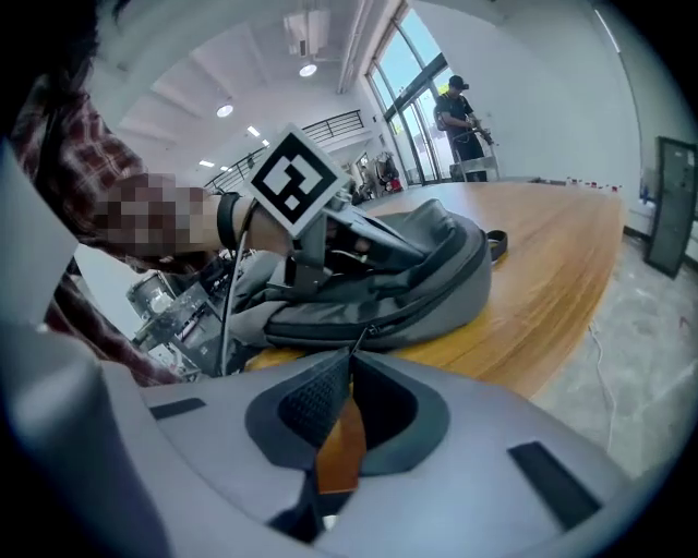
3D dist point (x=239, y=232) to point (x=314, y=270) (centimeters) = 9.5
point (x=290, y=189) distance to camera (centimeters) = 11.2
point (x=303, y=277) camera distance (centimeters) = 16.3
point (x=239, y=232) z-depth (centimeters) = 15.5
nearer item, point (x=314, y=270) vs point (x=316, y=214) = point (x=316, y=214)
